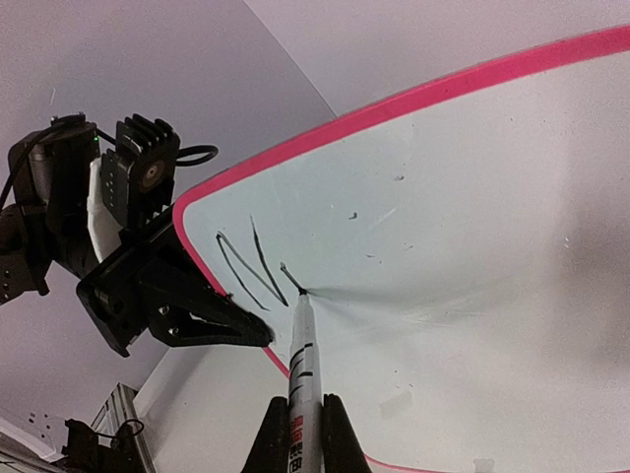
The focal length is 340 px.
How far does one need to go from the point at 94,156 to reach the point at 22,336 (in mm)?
513

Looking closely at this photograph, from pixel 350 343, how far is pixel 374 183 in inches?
3.37

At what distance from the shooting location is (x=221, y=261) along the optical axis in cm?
16.2

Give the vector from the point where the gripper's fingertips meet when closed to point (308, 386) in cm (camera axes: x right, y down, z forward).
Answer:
(-0.2, -0.7, 0.1)

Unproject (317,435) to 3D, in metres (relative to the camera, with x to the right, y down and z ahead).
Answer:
(0.003, 0.051, 0.078)

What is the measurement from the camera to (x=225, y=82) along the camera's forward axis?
23.39 inches

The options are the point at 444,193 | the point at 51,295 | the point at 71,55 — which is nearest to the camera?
the point at 444,193

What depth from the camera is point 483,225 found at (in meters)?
0.09

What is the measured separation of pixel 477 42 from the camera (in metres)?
0.35

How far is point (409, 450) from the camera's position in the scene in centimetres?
21.3

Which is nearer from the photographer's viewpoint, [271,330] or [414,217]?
[414,217]

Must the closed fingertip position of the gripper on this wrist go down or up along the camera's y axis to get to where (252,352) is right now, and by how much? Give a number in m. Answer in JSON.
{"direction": "down", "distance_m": 0.115}

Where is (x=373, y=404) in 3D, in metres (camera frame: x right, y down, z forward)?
(0.040, 0.100, 0.185)

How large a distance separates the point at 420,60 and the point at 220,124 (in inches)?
14.87

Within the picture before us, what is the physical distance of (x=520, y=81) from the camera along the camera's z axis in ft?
0.21

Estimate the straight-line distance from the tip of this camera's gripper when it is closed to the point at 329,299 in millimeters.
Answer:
54

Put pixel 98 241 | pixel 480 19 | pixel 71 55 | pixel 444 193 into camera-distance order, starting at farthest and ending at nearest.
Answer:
1. pixel 71 55
2. pixel 480 19
3. pixel 98 241
4. pixel 444 193

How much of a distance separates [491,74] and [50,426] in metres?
0.58

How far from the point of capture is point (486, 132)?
74 mm

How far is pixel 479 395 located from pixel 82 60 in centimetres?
66.2

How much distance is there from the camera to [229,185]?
0.423 feet

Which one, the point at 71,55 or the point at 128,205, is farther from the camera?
the point at 71,55

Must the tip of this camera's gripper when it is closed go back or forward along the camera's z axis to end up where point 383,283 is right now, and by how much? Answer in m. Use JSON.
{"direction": "forward", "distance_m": 0.028}

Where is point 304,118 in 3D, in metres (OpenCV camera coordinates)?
(-0.006, -0.261, 0.714)

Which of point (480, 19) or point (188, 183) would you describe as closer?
point (480, 19)

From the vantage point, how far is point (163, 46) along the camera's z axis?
50.6 cm

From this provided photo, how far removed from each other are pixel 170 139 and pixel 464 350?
0.524ft
